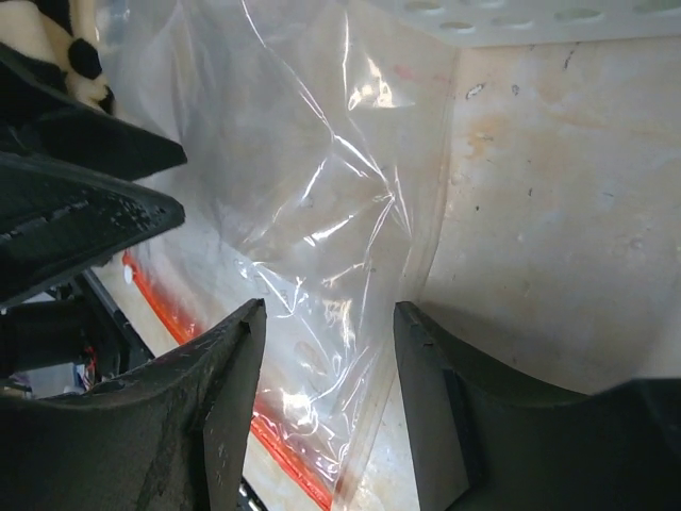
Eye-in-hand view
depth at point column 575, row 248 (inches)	4.5
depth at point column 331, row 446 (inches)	7.3
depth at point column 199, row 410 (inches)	3.3
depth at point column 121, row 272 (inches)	14.2
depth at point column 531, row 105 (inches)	4.7
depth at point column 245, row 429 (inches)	5.1
